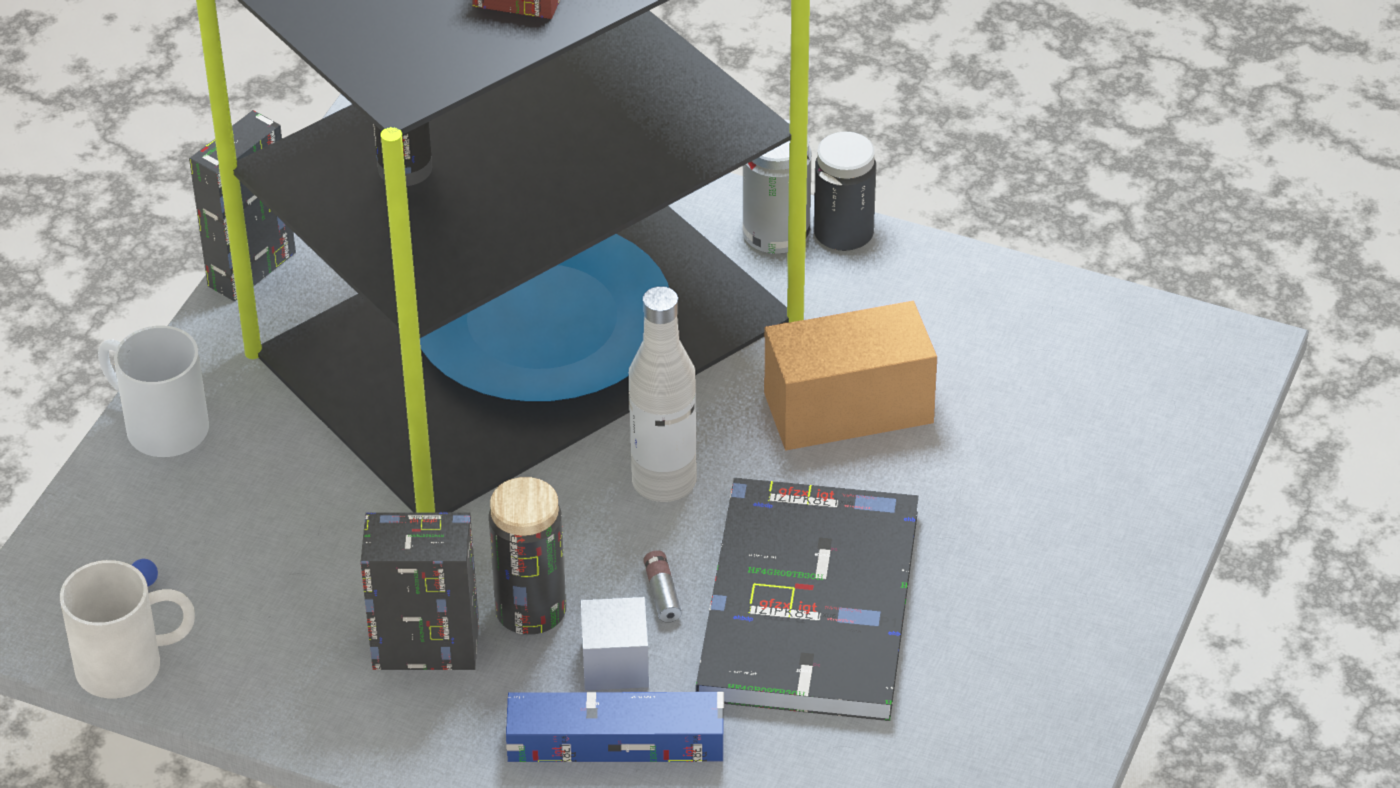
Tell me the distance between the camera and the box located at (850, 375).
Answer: ~3.28 meters
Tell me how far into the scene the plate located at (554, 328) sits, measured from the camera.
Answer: ~3.44 meters
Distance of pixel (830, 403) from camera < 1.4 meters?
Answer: No
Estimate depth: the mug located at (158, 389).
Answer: ~3.27 meters
